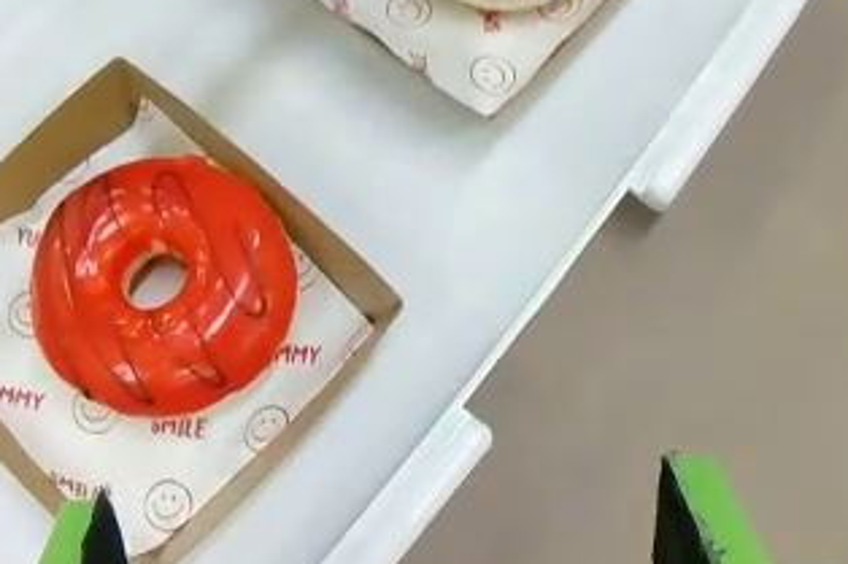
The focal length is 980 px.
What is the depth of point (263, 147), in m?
0.369
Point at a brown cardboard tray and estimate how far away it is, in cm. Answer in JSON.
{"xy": [93, 117], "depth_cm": 35.7}
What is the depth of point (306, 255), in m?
0.350
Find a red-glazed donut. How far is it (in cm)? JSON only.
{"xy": [171, 360], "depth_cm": 31.1}
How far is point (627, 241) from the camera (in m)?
0.359
